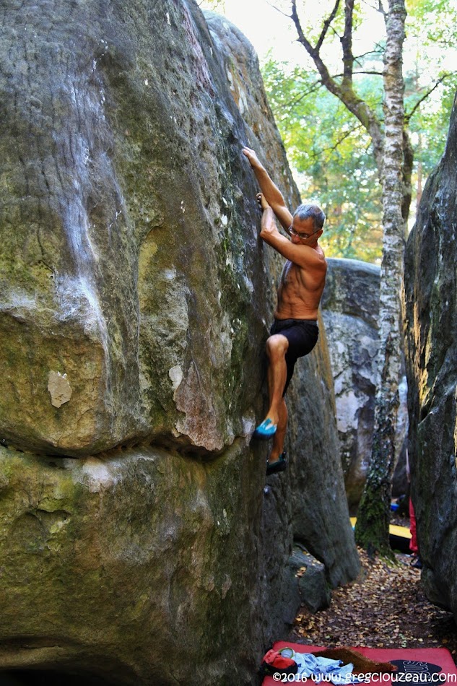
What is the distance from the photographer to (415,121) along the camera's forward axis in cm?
2148

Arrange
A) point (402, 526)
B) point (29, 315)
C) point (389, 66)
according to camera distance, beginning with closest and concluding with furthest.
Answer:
point (29, 315), point (389, 66), point (402, 526)

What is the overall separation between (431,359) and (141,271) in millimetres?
3751

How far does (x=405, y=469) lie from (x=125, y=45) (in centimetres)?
1174

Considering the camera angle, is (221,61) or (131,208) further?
(221,61)

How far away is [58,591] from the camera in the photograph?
11.8 ft

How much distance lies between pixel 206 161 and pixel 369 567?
654cm

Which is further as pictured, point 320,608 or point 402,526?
point 402,526

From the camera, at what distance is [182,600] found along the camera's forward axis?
4.45 metres

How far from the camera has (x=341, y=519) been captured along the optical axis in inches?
364

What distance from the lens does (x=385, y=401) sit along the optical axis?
10.2 metres

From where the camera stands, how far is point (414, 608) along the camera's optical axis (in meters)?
7.75

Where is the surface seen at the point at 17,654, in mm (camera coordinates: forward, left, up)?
(3773, 1084, -1602)

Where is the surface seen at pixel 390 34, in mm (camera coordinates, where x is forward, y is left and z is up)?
(10602, -2348, 4460)

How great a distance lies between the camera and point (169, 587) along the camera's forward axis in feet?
14.0

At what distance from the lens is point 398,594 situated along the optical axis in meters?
8.43

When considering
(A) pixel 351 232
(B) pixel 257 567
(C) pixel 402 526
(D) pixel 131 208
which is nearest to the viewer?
(D) pixel 131 208

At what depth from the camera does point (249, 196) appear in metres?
5.89

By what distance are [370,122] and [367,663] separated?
32.7 feet

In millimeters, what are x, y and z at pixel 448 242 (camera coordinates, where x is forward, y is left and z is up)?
(6617, -1986, 908)

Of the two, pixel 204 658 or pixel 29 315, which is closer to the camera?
pixel 29 315

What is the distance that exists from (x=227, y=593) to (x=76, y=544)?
1837 mm

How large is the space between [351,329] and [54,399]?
11240 mm
